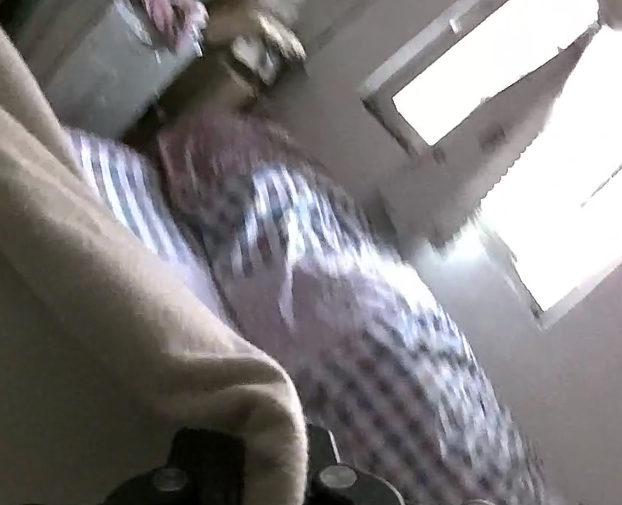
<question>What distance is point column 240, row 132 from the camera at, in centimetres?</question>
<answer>113.9 centimetres</answer>
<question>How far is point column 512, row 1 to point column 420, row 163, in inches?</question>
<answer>32.1 inches</answer>
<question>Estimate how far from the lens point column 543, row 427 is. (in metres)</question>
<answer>1.173 metres</answer>
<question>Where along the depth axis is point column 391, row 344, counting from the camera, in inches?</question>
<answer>34.9 inches</answer>
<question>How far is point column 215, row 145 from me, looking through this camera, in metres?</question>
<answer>1.058 metres</answer>
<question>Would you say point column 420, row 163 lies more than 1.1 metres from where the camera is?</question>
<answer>yes</answer>
